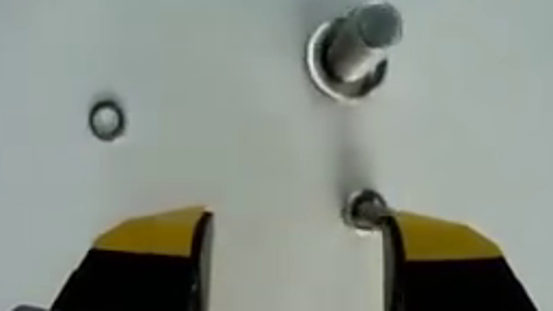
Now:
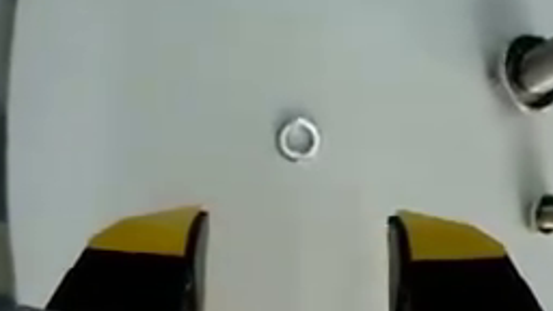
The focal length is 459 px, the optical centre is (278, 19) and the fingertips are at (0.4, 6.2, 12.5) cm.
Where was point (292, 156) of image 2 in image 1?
[101, 139]
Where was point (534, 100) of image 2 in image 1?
[351, 89]
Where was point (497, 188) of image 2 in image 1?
[311, 183]
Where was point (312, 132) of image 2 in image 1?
[119, 117]
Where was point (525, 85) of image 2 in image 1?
[338, 73]
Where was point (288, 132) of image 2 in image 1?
[98, 116]
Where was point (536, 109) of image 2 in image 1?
[355, 98]
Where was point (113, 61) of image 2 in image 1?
out of view
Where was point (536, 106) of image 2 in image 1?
[355, 96]
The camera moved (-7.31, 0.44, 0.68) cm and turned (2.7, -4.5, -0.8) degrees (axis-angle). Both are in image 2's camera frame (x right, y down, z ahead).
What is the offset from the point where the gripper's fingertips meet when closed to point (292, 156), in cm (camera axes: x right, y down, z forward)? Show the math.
Same point in image 1: (101, 139)
Lens distortion: too large to triangulate
Depth by eye ≈ 19.4 cm
Right of the camera ≈ 0.6 cm
Down from the camera ≈ 6.0 cm
From the fingertips = (right, down, depth) - fingertips = (0.6, 6.0, 19.4) - (0.4, 6.2, 12.5) = (0.2, -0.2, 6.9) cm
Between the fingers? no
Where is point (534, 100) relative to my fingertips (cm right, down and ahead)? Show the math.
Same point in image 1: (351, 89)
Lens distortion: too large to triangulate
Depth by eye ≈ 18.2 cm
Right of the camera ≈ 11.6 cm
Down from the camera ≈ 3.7 cm
From the fingertips = (right, down, depth) - fingertips = (11.6, 3.7, 18.2) - (0.4, 6.2, 12.5) = (11.2, -2.5, 5.7) cm
Between the fingers? no
